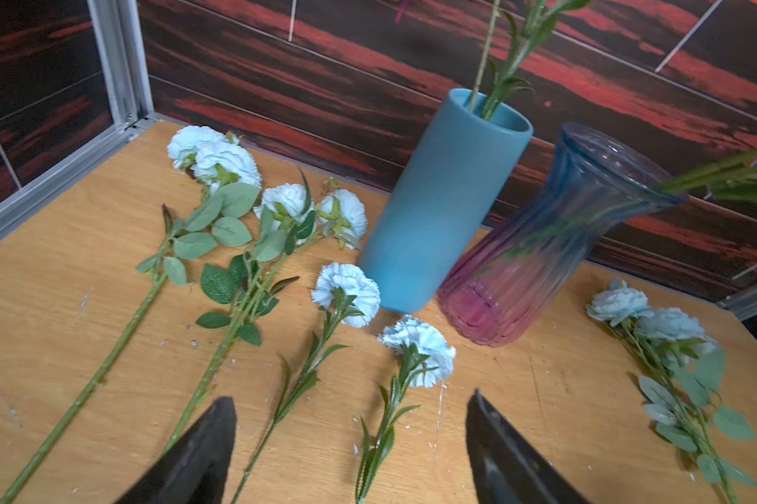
Vertical TCP aim correction toward the blue vase seen at (468, 151) (wrist cam) = up
the purple vase seen at (506, 278) along-axis distance ahead of gripper (inches) = 7
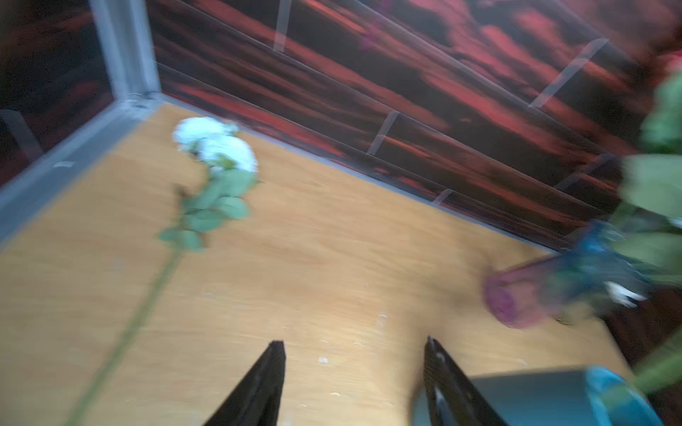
the green stem seen at (126, 339) along-axis distance ahead of gripper (inches) = 4
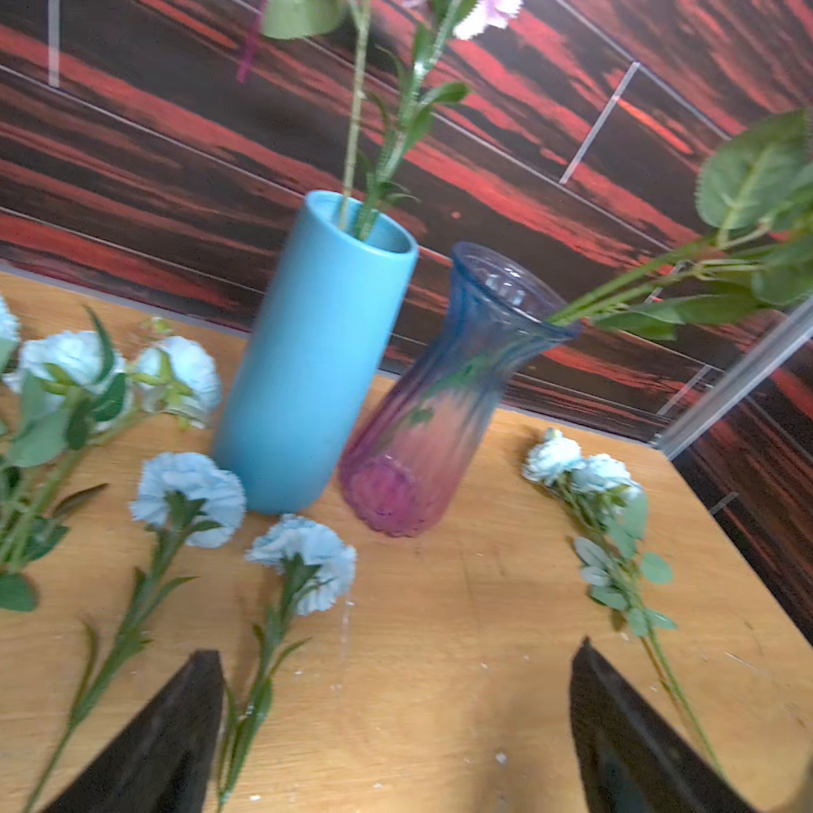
the blue vase seen at (318, 343) along-axis distance ahead of gripper (inches) = 8
